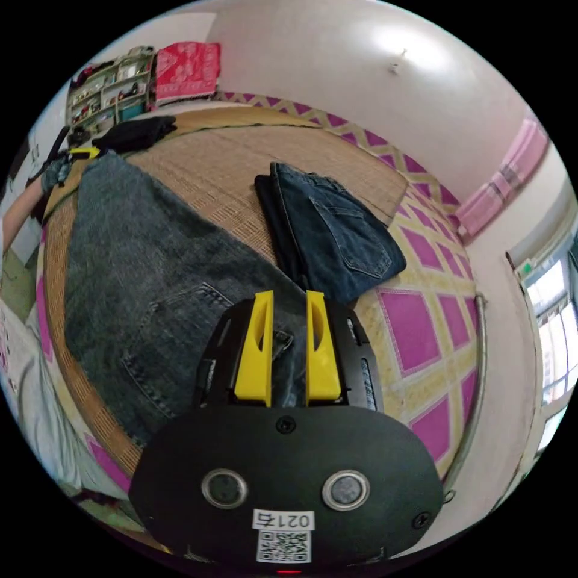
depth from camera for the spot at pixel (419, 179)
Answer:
1032 mm
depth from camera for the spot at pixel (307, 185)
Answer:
333 mm
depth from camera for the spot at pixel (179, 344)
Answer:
170 mm
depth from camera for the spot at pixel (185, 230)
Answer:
248 mm
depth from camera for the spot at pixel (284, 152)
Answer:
555 mm
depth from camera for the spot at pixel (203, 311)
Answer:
198 mm
